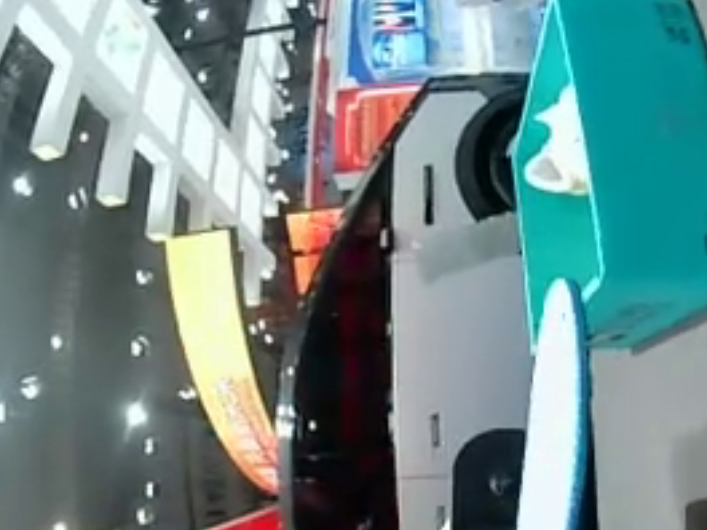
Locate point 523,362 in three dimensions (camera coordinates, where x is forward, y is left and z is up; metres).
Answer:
(2.617, -0.814, -0.464)

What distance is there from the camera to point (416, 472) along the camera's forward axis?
252.9 centimetres

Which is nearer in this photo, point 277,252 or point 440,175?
point 440,175

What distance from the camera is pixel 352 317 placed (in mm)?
2879

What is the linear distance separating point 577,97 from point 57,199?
6433 millimetres

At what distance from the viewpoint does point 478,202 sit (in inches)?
113.83

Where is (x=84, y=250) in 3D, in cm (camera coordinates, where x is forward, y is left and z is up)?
(600.6, 309.1, 29.1)

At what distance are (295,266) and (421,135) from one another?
13.897 ft

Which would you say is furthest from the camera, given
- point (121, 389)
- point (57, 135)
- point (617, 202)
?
point (121, 389)

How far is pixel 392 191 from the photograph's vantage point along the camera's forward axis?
2983 mm

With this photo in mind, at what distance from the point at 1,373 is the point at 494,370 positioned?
4.85 m

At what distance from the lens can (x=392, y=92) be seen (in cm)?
731.5

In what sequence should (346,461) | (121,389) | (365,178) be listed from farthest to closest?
(121,389) → (365,178) → (346,461)

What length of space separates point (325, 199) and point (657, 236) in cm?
706.9

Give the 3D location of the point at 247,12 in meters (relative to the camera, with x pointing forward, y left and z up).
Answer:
(7.726, 1.705, 3.720)

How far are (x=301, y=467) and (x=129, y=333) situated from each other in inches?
174.87

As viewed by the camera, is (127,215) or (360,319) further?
(127,215)

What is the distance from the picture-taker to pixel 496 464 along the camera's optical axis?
30.5 centimetres

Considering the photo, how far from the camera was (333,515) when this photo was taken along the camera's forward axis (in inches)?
105.81

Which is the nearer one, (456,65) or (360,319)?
(360,319)

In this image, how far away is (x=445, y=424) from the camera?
2576 mm

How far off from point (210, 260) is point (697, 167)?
672.3 cm

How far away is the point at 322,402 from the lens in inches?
109.51
